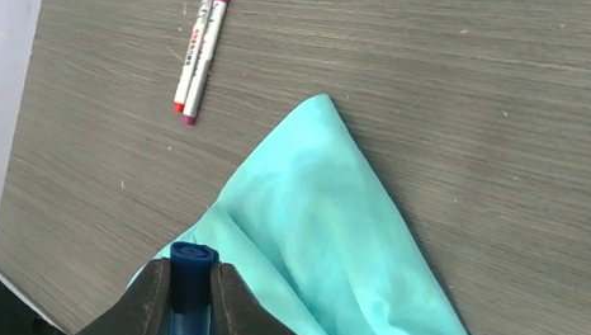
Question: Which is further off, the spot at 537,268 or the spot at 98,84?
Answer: Of the spot at 537,268 and the spot at 98,84, the more distant from the viewpoint is the spot at 98,84.

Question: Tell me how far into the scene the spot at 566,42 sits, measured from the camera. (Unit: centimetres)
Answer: Relative to the camera, the spot at 566,42 sits at a depth of 31.0 cm.

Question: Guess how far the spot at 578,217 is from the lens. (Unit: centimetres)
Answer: The camera's distance to the spot at 578,217 comes out to 29.7 cm.

